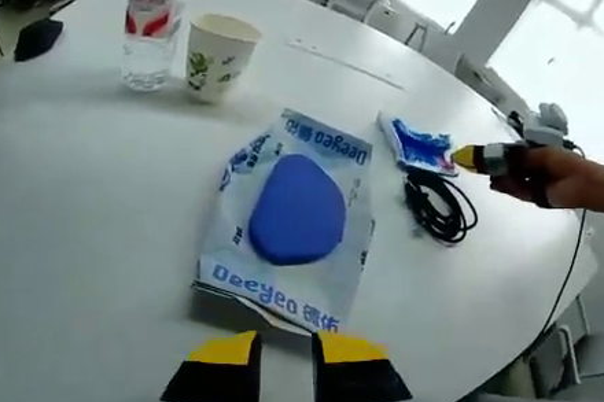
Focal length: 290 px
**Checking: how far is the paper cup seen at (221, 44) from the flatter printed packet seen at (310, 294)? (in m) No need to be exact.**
0.22 meters

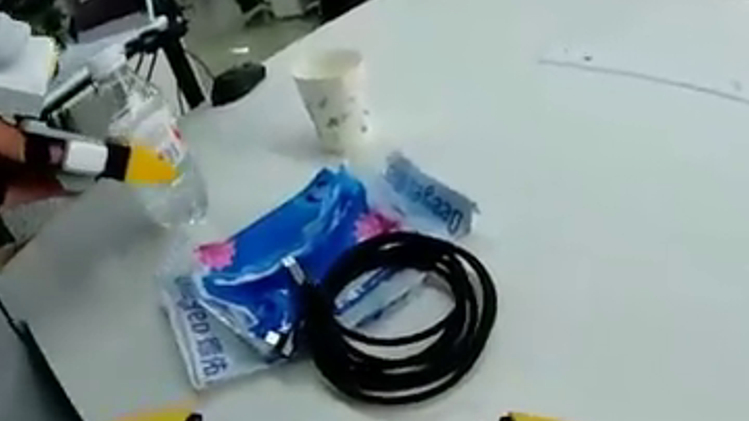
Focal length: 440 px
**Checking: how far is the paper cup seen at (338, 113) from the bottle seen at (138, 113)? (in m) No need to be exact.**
0.17 meters

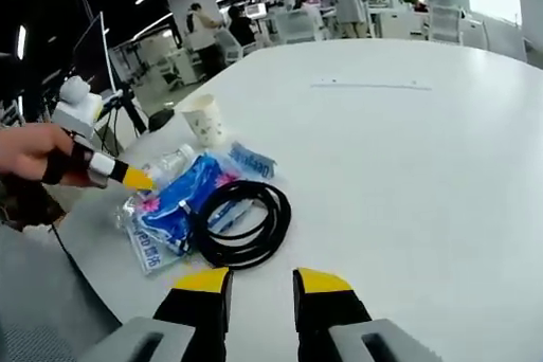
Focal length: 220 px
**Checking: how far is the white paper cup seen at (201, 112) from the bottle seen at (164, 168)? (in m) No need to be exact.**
0.11 meters

